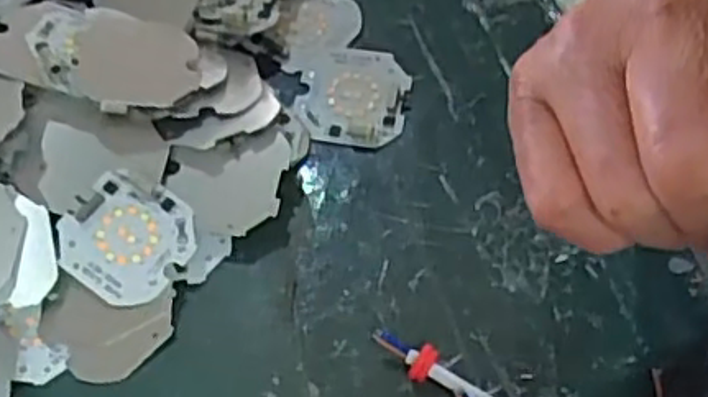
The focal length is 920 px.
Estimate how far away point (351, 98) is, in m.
0.386
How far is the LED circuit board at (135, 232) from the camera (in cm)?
34.8
